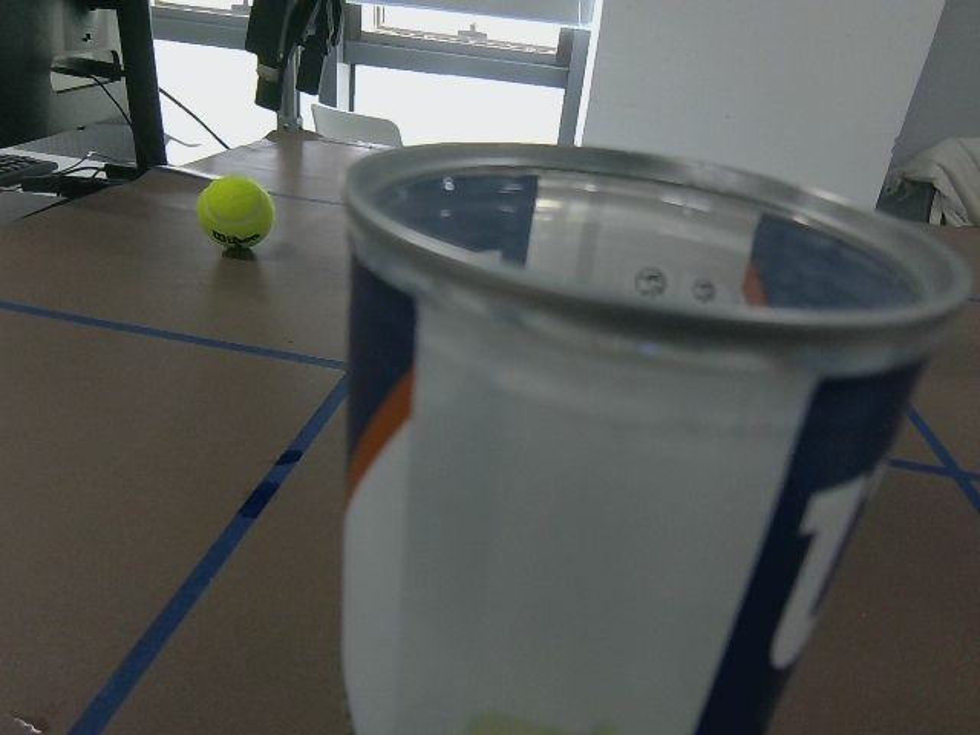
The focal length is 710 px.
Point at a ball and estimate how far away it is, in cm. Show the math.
Pixel: (236, 210)
Edge pixels: (210, 238), (261, 187)
Size in pixels = sqrt((261 - 210)**2 + (238 - 187)**2) = 72 px
True size ~ 6.6 cm
Distance = focal length * true size / size in pixels = 710 * 6.6 / 72 = 65.1 cm
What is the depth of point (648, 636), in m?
0.113
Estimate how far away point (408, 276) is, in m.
0.099
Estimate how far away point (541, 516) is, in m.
0.104
